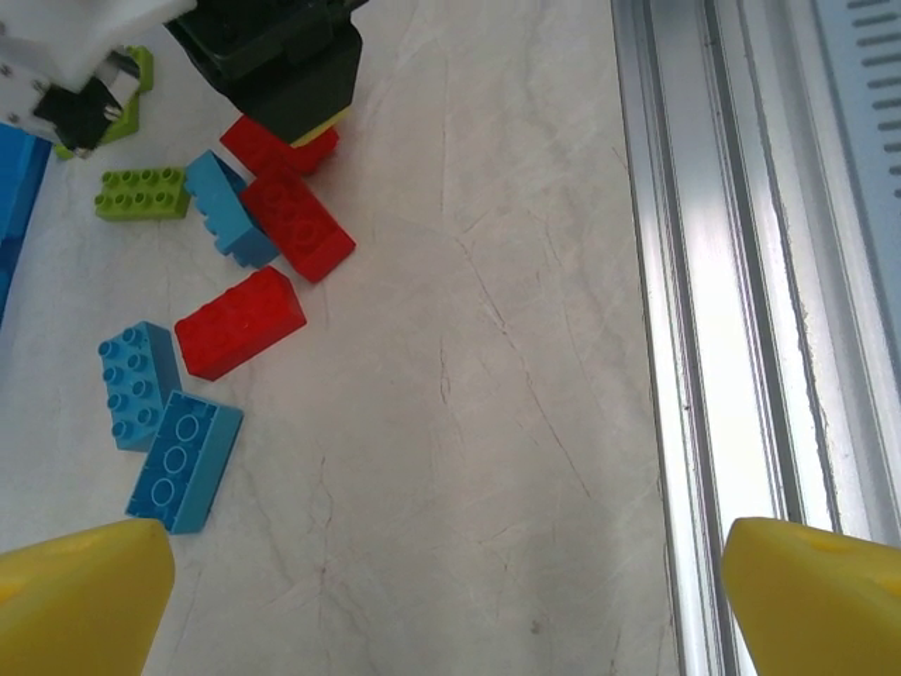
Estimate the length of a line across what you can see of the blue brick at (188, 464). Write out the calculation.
Real size ≈ 3.8 cm
Edge pixels: (149, 449), (220, 477)
Size in the image = √((220 - 149)² + (477 - 449)²) = 76 px
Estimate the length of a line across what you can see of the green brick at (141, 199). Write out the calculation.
Real size ≈ 3.0 cm
Edge pixels: (141, 171), (142, 219)
Size in the image = √((142 - 141)² + (219 - 171)²) = 48 px
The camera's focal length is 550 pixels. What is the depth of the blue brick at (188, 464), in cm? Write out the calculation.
Distance = focal length × real size / size in the image = 550 × 3.8 / 76 = 27.5 cm
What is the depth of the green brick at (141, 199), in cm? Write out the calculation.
Distance = focal length × real size / size in the image = 550 × 3.0 / 48 = 34.4 cm
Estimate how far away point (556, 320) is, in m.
0.256
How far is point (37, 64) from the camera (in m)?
0.174
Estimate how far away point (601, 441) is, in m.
0.236
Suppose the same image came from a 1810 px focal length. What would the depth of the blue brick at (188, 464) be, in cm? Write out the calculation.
Distance = focal length × real size / size in the image = 1810 × 3.8 / 76 = 90.5 cm
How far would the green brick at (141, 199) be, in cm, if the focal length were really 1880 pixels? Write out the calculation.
Distance = focal length × real size / size in the image = 1880 × 3.0 / 48 = 117.5 cm
